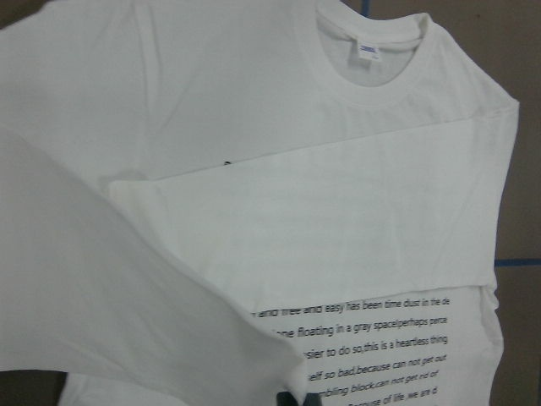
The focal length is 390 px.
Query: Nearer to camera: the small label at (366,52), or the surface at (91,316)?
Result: surface at (91,316)
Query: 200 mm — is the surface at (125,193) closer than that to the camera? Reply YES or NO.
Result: NO
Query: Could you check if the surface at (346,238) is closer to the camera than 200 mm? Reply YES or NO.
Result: NO
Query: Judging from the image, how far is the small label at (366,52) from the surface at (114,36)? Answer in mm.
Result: 266
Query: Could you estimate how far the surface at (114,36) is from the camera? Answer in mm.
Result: 321
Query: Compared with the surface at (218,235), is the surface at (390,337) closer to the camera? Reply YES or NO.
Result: NO
